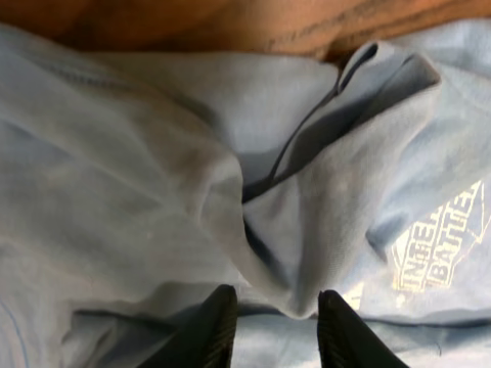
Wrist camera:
Operator: What distance lies between the grey garment at x=110, y=154 and the tips of the gripper? Reply in plain English.
Robot: Distance from the fingertips to the grey garment at x=110, y=154: 8.6 cm.
